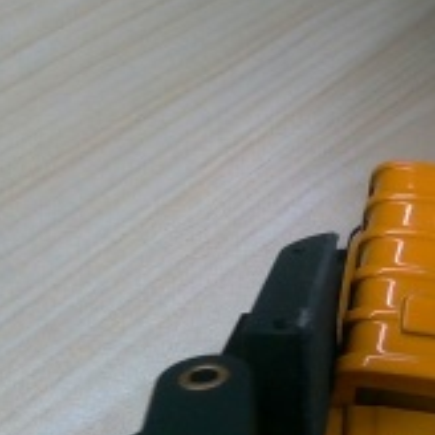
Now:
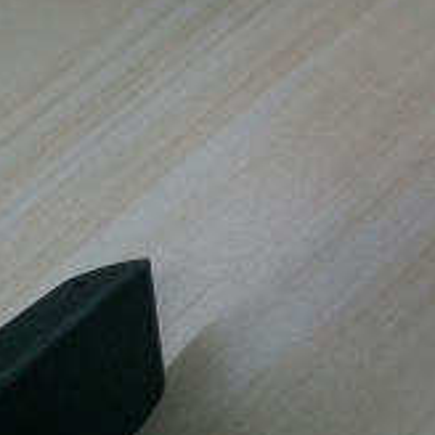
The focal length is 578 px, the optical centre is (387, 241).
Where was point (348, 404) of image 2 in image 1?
out of view
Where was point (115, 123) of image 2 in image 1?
out of view
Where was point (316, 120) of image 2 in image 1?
out of view
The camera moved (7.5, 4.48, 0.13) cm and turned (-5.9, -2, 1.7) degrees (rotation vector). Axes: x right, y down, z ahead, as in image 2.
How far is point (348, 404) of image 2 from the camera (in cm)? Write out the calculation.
In image 1: out of view, so can't triangulate
Depth by eye ≈ 9.6 cm
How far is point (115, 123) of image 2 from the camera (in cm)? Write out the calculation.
In image 1: out of view, so can't triangulate
Depth by eye ≈ 12.1 cm
